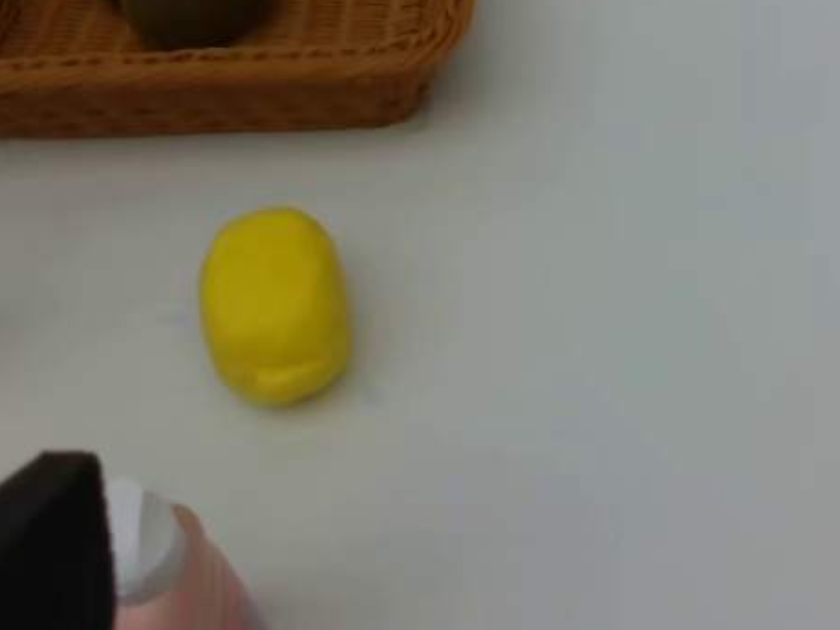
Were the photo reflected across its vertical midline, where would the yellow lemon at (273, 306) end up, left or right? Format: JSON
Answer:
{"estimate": "right"}
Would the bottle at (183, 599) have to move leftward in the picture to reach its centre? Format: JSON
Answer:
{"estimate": "no"}
